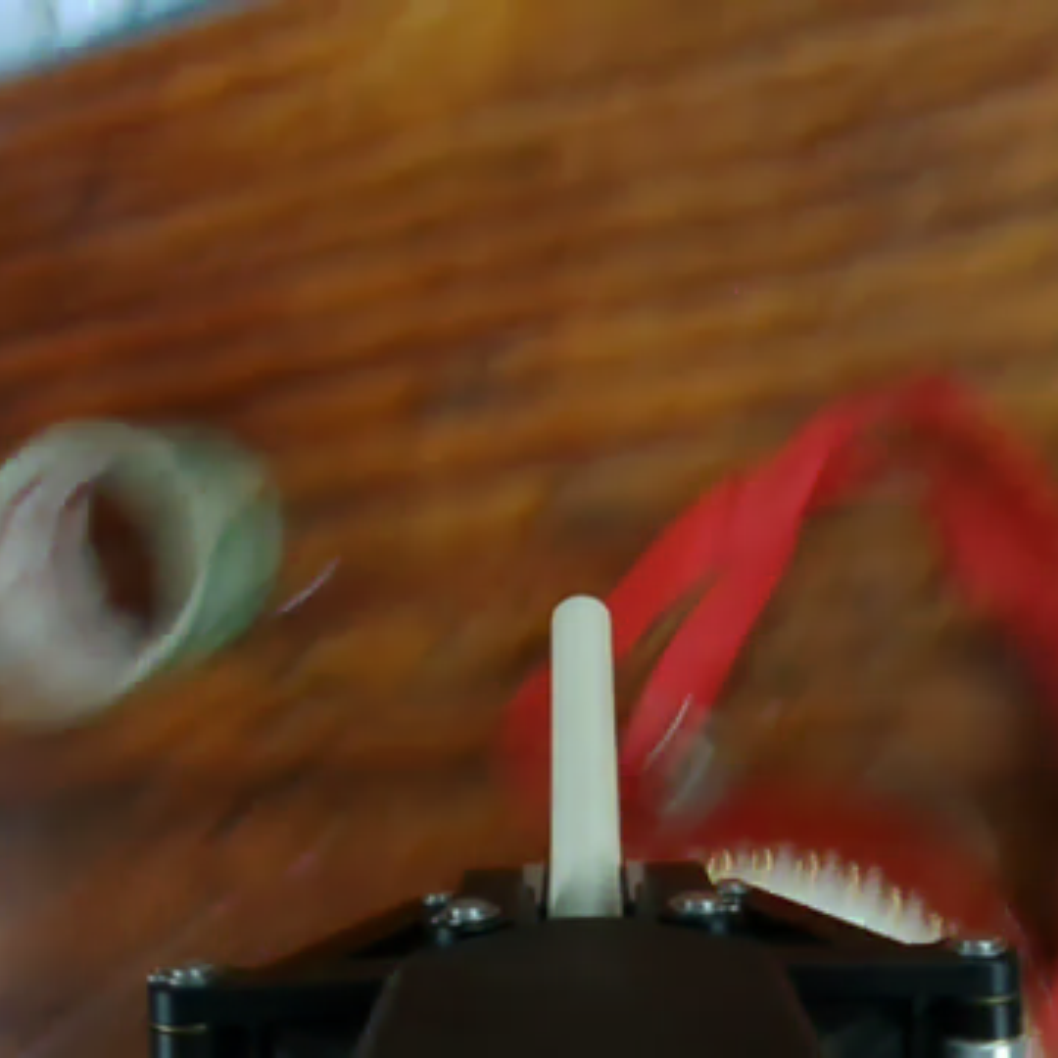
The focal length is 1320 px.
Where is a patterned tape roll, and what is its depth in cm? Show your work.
Pixel: (69, 650)
Opposite edges: (50, 434), (168, 664)
Size in the image = sqrt((168 - 50)^2 + (664 - 434)^2) = 259 px
Real size ≈ 9.5 cm
Depth = focal length * real size / size in the image = 1320 * 9.5 / 259 = 48.4 cm
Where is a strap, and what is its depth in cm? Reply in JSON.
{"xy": [1015, 553], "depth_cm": 45.9}
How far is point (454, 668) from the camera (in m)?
0.480
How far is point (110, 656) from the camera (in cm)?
48.8
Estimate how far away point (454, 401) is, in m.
0.476
